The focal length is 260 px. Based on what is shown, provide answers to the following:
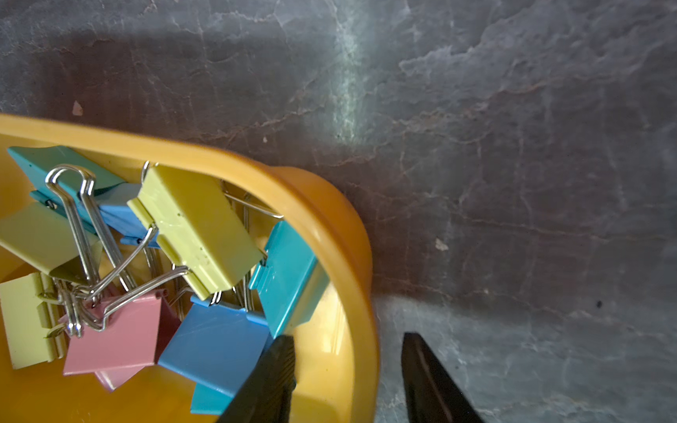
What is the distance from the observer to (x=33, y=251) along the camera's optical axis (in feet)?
0.45

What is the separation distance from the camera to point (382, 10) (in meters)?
0.10

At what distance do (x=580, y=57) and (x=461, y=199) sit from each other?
0.06 meters

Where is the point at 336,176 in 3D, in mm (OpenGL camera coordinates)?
(-1, 16, -125)

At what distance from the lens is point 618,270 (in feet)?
0.33

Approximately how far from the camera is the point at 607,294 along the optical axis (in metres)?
0.10

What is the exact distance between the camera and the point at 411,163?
11.4 centimetres

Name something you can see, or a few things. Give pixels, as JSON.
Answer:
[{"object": "box", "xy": [342, 235]}]

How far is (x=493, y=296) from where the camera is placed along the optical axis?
11.6 cm

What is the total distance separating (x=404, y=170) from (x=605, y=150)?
72 millimetres

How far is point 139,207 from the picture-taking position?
11.4 centimetres

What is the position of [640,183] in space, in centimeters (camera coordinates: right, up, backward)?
(11.0, 0.9, -9.3)

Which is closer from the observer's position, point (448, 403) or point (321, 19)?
point (448, 403)

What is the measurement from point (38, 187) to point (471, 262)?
0.23 m

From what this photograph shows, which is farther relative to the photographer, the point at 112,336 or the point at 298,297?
the point at 112,336

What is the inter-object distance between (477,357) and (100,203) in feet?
0.64

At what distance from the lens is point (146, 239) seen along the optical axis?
123 mm
